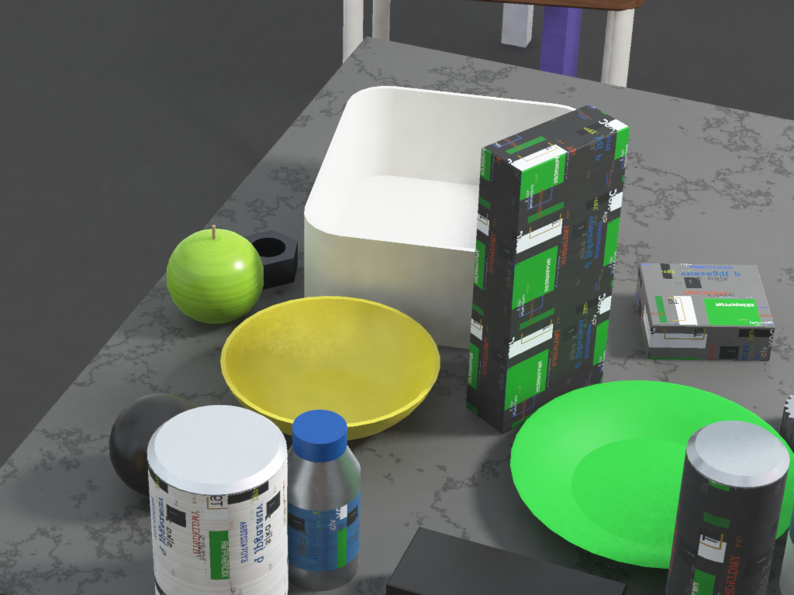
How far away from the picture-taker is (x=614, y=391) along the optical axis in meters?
1.236

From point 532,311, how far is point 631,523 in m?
0.140

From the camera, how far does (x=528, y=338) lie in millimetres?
1196

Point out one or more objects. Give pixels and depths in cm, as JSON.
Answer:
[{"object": "nut", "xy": [276, 257], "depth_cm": 134.6}, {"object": "bottle", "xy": [322, 503], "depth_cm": 107.0}]

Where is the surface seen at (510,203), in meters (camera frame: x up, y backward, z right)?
(0.055, -1.135, 0.066)

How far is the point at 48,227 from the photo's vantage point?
3.016m

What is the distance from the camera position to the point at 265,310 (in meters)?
1.267

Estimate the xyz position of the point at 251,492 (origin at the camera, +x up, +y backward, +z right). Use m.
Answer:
(-0.101, -1.018, -0.075)

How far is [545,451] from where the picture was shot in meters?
1.194

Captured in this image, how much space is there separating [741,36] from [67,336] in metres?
1.474

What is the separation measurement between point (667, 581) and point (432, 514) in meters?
0.162

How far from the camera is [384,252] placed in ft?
4.161

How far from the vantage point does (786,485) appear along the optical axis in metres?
1.167

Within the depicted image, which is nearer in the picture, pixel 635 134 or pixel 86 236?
pixel 635 134

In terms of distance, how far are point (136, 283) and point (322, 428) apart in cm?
186.6

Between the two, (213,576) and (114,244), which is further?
(114,244)

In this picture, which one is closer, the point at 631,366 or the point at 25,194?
the point at 631,366

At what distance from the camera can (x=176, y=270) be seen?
1.288m
